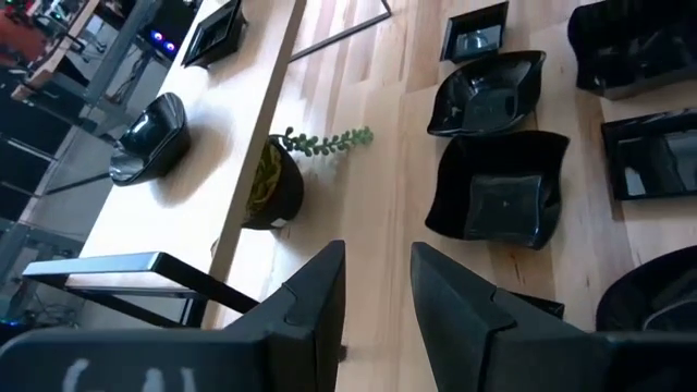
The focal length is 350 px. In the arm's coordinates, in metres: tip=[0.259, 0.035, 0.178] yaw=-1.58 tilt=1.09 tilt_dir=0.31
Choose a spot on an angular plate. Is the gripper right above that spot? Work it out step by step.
Angular plate: at (499, 196)
Spot straight below the gripper: (505, 367)
Error right in the image: about 0.029 m
Error up in the image: about 0.124 m
Image right, in the arm's axes = (cos(yaw), sin(yaw)) = (cos(-1.58), sin(-1.58)) = (-0.009, -1.000)
Image up, in the arm's axes = (-sin(yaw), cos(yaw)) = (1.000, -0.009)
Move = error right * image right + error up * image up = 0.029 * (-0.009, -1.000) + 0.124 * (1.000, -0.009) = (0.124, -0.030) m
New position = tip + move = (0.259, 0.035) + (0.124, -0.030) = (0.383, 0.005) m
Length of the move = sqrt(0.124^2 + (-0.030)^2) = 0.128 m
Lined up (within 0.02 m)? 0.128 >= 0.02, so no
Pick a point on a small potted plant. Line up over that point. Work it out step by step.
Small potted plant: at (272, 180)
Spot straight below the gripper: (505, 367)
Error right in the image: about -0.167 m
Error up in the image: about 0.181 m
Image right, in the arm's axes = (cos(yaw), sin(yaw)) = (cos(-1.58), sin(-1.58)) = (-0.009, -1.000)
Image up, in the arm's axes = (-sin(yaw), cos(yaw)) = (1.000, -0.009)
Move = error right * image right + error up * image up = -0.167 * (-0.009, -1.000) + 0.181 * (1.000, -0.009) = (0.183, 0.165) m
New position = tip + move = (0.259, 0.035) + (0.183, 0.165) = (0.442, 0.200) m
Length of the move = sqrt(0.183^2 + 0.165^2) = 0.246 m
Lined up before moving (within 0.02 m)? 0.246 >= 0.02, so no
